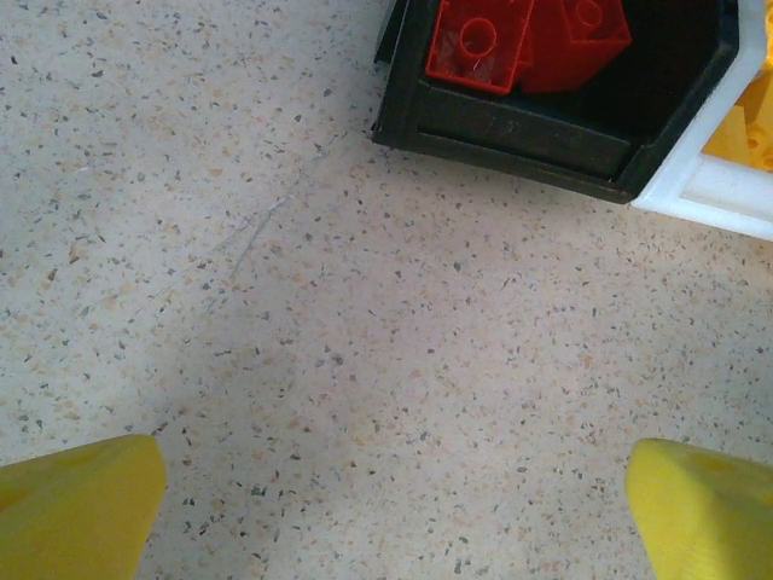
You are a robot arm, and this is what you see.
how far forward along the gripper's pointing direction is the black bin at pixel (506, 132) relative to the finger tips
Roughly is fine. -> The black bin at pixel (506, 132): 5 in.
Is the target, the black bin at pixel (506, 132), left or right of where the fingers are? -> Right.
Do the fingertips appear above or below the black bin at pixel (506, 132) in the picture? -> In the picture, the fingertips are below the black bin at pixel (506, 132).
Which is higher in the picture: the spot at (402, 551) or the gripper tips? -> The gripper tips are higher in the picture.
